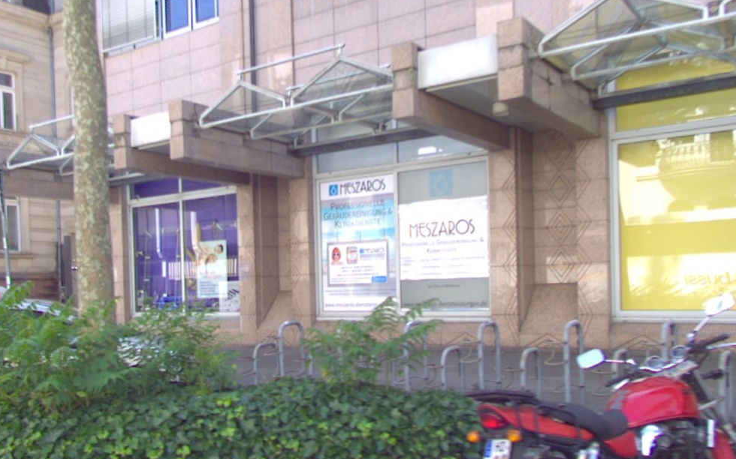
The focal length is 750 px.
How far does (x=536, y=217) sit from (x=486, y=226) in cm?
84

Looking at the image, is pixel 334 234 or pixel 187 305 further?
pixel 334 234

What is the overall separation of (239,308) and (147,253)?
3287mm

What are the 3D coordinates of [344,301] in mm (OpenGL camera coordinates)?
(-462, -1331, -14108)

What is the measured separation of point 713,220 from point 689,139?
1.23m

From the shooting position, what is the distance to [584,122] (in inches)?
428

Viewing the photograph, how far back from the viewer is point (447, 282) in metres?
13.4

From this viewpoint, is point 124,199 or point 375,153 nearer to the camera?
point 375,153

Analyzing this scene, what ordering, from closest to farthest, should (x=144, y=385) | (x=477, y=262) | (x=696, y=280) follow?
1. (x=144, y=385)
2. (x=696, y=280)
3. (x=477, y=262)

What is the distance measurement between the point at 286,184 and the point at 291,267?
66.2 inches

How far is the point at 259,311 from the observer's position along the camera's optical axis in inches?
588

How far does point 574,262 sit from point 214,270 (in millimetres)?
7341

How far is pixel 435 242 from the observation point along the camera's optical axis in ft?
43.1

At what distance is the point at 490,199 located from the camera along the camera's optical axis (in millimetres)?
12711

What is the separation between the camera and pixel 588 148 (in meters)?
11.8

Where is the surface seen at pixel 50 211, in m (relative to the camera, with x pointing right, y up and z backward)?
(-12.62, 0.73, -28.76)

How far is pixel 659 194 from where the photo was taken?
39.4ft

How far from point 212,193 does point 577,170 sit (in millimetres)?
7415

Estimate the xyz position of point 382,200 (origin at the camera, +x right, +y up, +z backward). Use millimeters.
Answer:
(230, 492, -13777)

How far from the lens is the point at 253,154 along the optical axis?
43.0ft

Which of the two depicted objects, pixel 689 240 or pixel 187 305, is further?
pixel 689 240

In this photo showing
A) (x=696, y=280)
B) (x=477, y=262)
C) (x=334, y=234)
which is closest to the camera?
(x=696, y=280)

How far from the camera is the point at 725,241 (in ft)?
37.7
